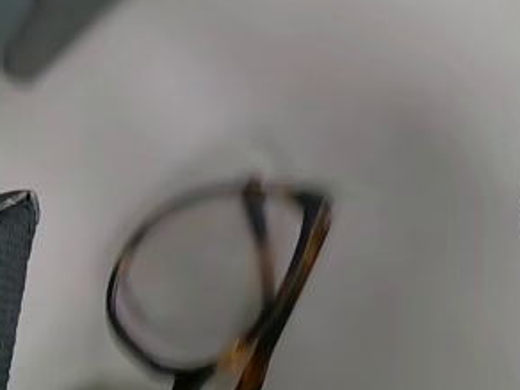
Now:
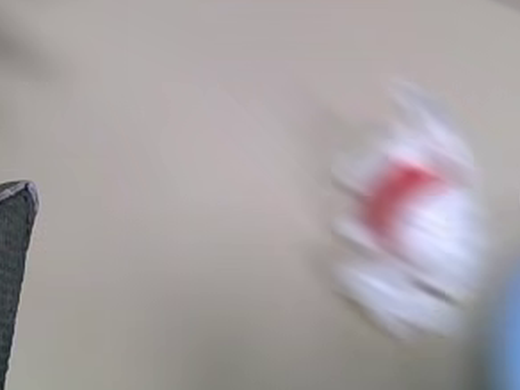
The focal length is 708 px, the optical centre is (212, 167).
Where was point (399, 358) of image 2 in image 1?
out of view
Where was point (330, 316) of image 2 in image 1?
out of view
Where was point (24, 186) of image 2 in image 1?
on the gripper
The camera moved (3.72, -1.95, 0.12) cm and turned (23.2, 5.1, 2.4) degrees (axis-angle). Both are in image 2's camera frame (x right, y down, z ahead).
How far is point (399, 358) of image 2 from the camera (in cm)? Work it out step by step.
Same point in image 1: out of view, so can't triangulate
Depth ≈ 23.1 cm
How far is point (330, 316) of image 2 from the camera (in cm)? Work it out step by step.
Same point in image 1: out of view, so can't triangulate
Depth ≈ 24.1 cm
